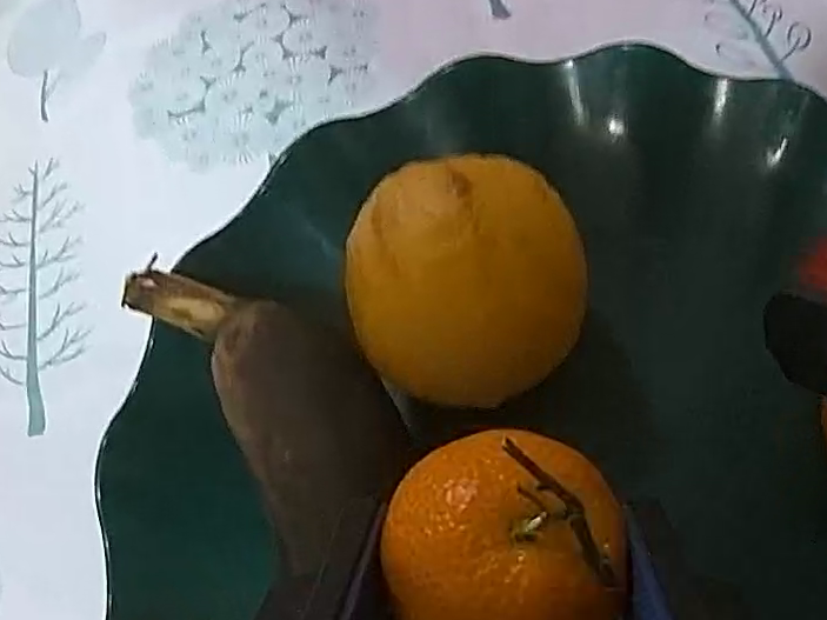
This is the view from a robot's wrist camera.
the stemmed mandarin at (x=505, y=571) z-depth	9.5 cm
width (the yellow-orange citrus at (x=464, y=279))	5.0 cm
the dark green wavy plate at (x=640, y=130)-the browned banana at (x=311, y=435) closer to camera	The browned banana
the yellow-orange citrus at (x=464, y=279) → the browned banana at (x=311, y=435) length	4.4 cm
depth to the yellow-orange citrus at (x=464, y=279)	13.3 cm
